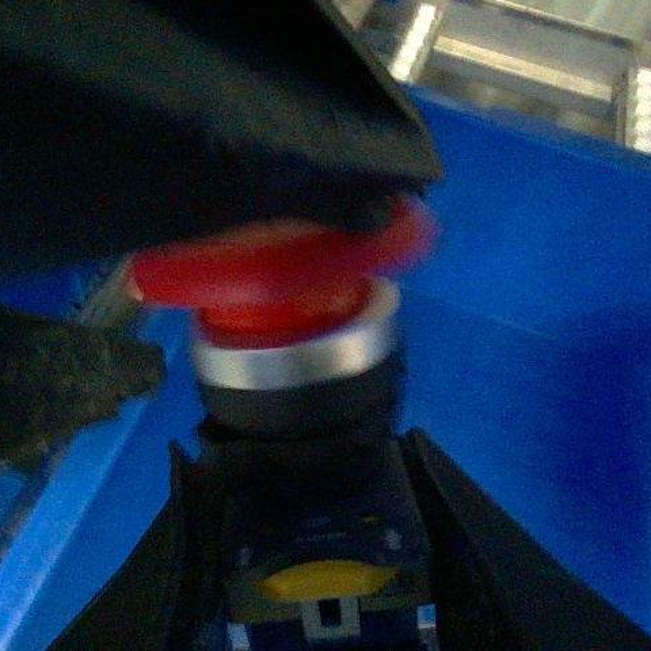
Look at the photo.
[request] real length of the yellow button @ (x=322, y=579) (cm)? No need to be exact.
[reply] 2 centimetres.
